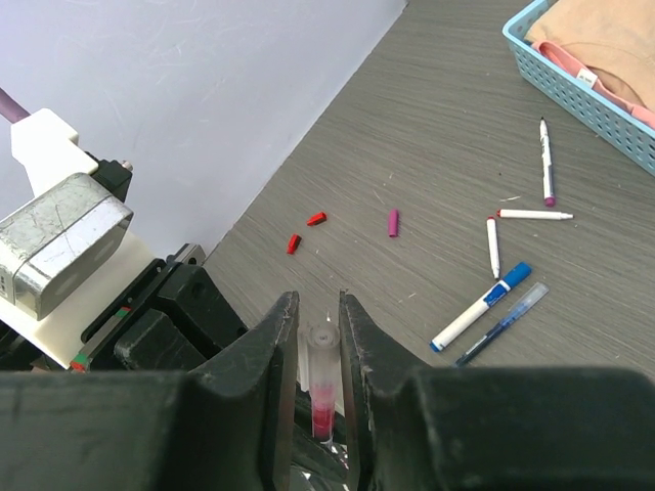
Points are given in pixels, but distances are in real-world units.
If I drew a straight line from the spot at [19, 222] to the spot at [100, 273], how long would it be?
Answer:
That's roughly 4.9 centimeters.
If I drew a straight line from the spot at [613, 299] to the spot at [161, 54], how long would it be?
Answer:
That's roughly 70.1 centimeters.
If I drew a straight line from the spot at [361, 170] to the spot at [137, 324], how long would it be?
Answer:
That's roughly 55.1 centimeters.
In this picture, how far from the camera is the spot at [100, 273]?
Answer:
16.8 centimeters or so.
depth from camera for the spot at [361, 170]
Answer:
66.9 centimeters, roughly.
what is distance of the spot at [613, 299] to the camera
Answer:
40.3 centimeters, roughly.
